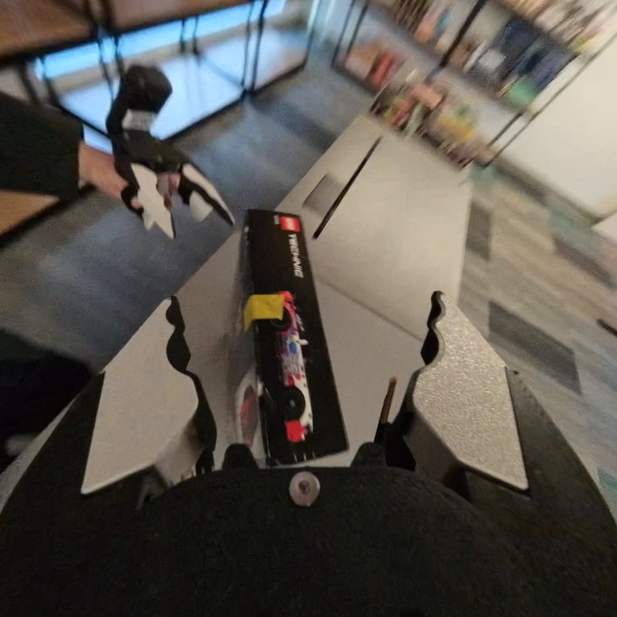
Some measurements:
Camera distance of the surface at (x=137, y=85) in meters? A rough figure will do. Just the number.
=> 0.3
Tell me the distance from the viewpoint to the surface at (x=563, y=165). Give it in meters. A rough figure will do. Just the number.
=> 3.5
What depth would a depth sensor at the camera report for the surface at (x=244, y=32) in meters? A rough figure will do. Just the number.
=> 2.7
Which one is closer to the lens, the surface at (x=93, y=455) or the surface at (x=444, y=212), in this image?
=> surface at (x=93, y=455)
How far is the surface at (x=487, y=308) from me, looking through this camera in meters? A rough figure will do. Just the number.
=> 2.2
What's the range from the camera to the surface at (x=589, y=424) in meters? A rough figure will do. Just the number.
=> 2.0
